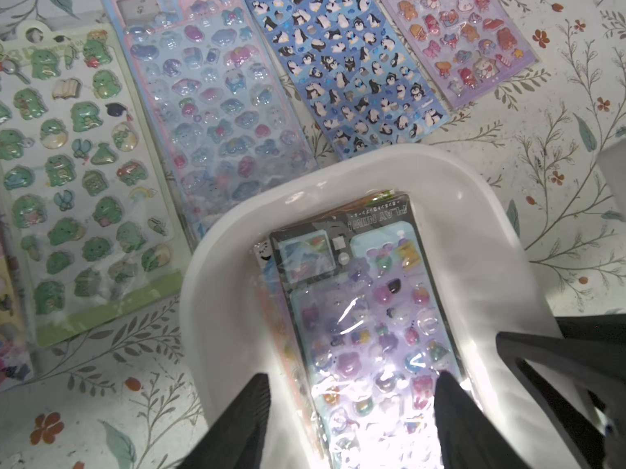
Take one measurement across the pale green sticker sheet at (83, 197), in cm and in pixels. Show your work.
True span ≈ 20.1 cm
Opposite edges: (34, 21), (117, 315)
Span in the image = √((117 − 34)² + (315 − 21)²) = 305 px
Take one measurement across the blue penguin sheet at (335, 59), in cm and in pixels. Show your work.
True span ≈ 9.4 cm
Opposite edges: (295, 85), (391, 25)
Span in the image = √((391 − 295)² + (85 − 25)²) = 113 px
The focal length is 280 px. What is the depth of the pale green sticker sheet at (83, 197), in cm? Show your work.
Depth = focal length × true span / span in the image = 280 × 20.1 / 305 = 18.5 cm
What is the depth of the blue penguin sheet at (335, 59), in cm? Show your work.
Depth = focal length × true span / span in the image = 280 × 9.4 / 113 = 23.3 cm
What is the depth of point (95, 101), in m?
0.190
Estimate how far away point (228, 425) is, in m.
0.070
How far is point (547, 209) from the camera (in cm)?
22.1
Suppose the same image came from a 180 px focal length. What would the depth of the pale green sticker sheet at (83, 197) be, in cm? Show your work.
Depth = focal length × true span / span in the image = 180 × 20.1 / 305 = 11.9 cm
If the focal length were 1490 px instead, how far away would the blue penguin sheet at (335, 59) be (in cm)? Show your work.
Depth = focal length × true span / span in the image = 1490 × 9.4 / 113 = 123.9 cm
